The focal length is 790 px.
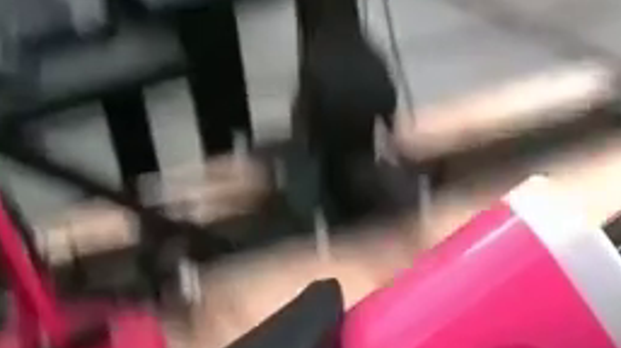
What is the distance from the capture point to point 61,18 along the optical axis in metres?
1.098

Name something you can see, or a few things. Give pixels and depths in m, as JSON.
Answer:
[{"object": "pink plastic plug block", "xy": [511, 346], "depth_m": 0.088}]

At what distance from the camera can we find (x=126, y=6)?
116.1cm

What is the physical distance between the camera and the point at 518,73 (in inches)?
127.89

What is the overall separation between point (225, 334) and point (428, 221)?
224 millimetres

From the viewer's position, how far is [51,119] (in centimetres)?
99.3

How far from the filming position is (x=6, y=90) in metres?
0.967

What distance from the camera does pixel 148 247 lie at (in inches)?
28.91

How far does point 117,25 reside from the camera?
1.122m

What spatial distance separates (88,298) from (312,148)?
0.234 metres

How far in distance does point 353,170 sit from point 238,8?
0.415 metres

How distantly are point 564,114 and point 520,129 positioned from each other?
0.198ft

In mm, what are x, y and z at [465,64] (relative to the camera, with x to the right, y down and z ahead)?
(691, -485, 3408)

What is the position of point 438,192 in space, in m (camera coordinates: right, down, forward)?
(0.132, 0.019, 0.786)

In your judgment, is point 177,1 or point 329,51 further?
point 177,1

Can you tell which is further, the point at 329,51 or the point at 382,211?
the point at 382,211

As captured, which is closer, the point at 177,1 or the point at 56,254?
the point at 56,254

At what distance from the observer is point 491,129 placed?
0.871 meters
